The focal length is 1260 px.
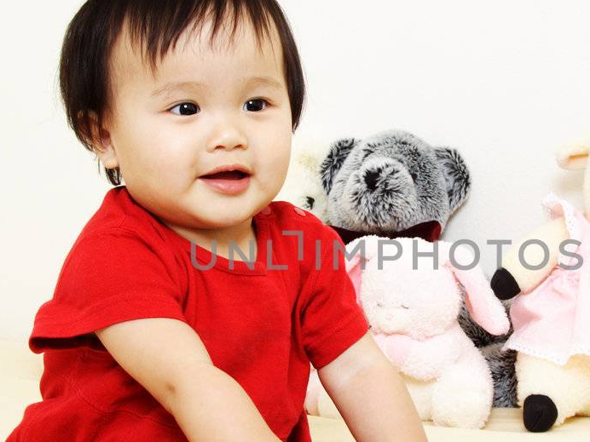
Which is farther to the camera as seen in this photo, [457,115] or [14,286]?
[14,286]

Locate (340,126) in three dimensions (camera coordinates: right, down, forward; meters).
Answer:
(0.07, -0.14, 1.84)

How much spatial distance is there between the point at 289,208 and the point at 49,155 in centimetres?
115

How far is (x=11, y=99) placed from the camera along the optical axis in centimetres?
221

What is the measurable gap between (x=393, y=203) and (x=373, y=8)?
0.36 meters

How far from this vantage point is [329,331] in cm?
107

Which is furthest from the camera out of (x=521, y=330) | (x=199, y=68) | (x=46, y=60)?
(x=46, y=60)

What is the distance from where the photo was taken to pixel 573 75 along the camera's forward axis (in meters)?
1.64

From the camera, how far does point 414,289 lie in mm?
1508

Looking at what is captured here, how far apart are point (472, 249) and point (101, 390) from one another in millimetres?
823

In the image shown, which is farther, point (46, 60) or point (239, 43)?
point (46, 60)

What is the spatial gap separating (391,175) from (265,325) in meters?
0.62

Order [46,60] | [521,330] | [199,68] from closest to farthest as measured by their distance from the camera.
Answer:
[199,68] < [521,330] < [46,60]

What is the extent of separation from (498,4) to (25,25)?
87 centimetres

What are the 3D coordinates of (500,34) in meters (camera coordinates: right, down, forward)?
(0.28, -0.25, 1.69)

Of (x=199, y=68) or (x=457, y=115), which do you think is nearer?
(x=199, y=68)

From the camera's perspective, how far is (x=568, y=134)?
1651 millimetres

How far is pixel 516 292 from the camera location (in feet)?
5.03

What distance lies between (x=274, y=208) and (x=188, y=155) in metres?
0.15

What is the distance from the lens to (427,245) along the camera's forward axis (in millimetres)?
1556

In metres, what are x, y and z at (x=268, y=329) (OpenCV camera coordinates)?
(-0.02, 0.09, 1.01)

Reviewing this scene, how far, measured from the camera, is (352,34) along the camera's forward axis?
5.96 ft

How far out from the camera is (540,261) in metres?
1.52
